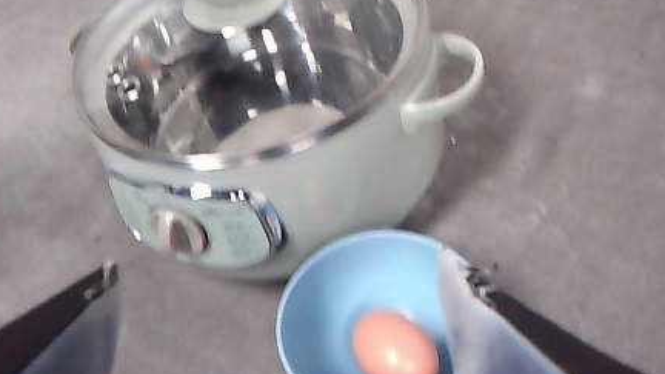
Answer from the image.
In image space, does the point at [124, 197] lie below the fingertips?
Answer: No.
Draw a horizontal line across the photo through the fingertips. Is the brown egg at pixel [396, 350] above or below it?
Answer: Below.
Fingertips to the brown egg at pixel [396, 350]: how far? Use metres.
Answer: 0.279m.
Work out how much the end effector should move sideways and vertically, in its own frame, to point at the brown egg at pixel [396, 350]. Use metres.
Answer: Right: 0.062m, down: 0.176m.
